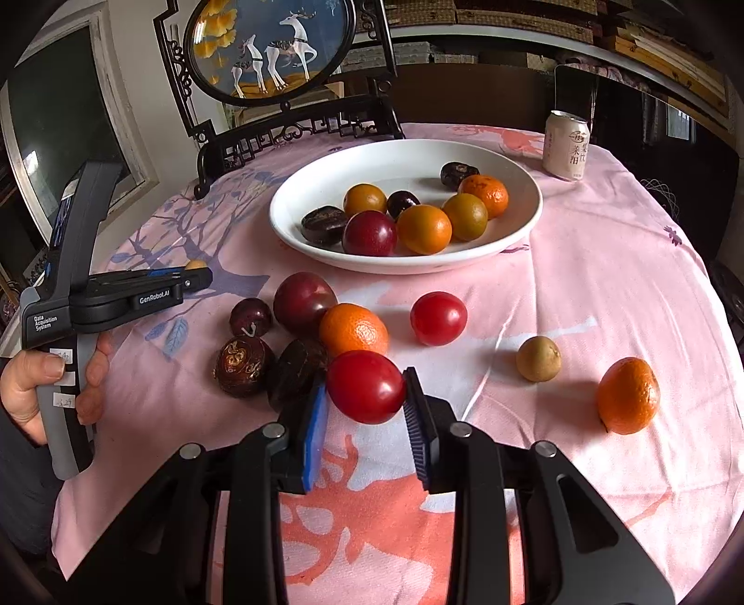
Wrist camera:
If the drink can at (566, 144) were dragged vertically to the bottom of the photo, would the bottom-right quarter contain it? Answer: yes
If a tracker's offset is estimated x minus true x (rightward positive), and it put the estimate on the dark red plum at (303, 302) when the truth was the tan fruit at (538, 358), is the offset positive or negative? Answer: negative
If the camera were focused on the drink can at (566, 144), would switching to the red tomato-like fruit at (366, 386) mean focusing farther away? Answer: no
